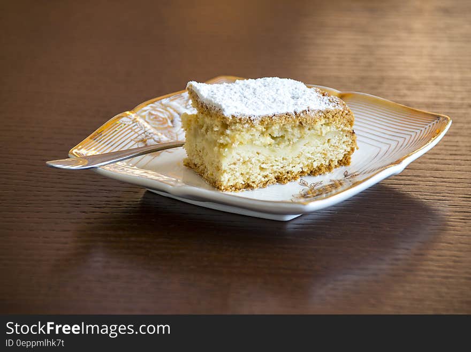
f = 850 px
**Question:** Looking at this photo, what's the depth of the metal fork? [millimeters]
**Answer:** That's 445 millimeters.

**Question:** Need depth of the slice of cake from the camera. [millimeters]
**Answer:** Approximately 458 millimeters.

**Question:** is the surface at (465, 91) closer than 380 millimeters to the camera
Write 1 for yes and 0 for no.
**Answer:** 0

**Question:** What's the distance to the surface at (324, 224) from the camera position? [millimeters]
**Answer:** Roughly 431 millimeters.

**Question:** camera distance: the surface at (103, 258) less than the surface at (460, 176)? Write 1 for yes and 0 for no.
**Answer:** 1

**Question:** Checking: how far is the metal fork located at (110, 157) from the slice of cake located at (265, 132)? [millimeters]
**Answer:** Close to 84 millimeters.

